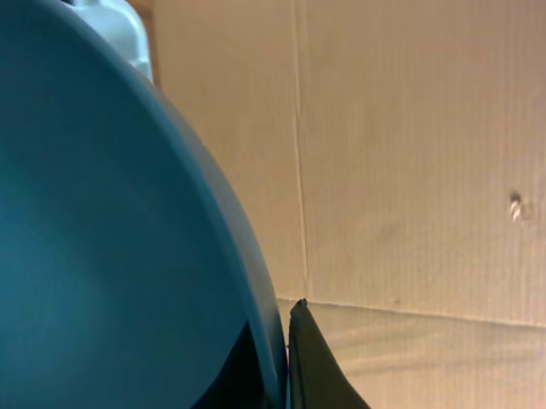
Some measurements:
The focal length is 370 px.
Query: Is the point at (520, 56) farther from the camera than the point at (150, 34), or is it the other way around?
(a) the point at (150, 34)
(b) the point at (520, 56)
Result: a
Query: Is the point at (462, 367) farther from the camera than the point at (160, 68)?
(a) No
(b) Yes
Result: a
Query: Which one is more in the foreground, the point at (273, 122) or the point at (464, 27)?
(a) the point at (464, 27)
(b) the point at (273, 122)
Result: a
